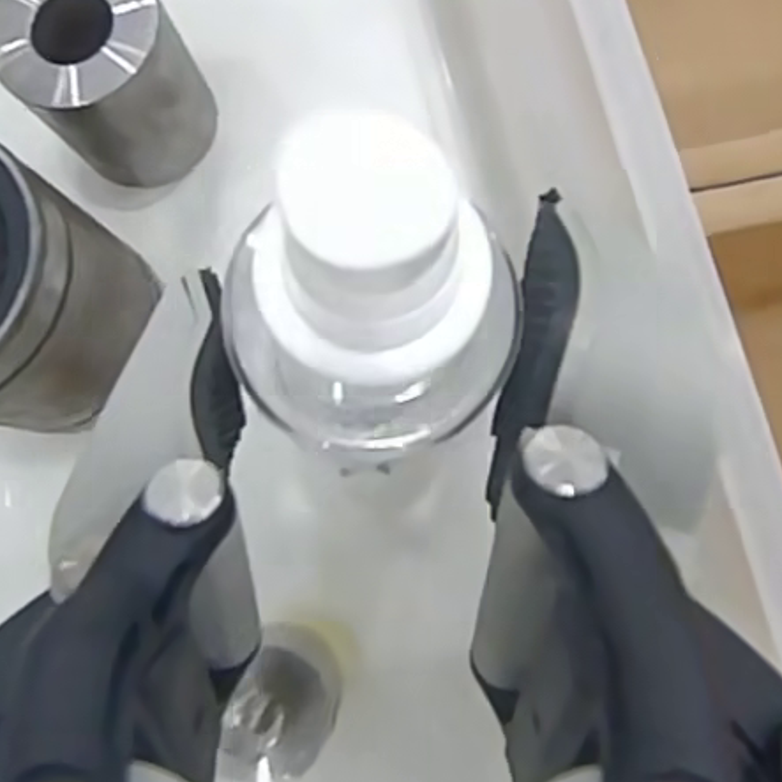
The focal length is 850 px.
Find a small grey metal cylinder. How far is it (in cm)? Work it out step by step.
Pixel: (82, 36)
Opposite edges: (50, 124), (165, 9)
Size in pixels = sqrt((165 - 50)^2 + (124 - 9)^2) = 163 px
Real size: about 3.4 cm
Distance from the camera = focal length * real size / size in pixels = 850 * 3.4 / 163 = 17.7 cm
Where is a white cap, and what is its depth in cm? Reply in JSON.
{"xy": [380, 262], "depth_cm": 8.6}
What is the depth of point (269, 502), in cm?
20.1
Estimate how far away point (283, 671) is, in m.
0.147
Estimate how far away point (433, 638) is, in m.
0.191
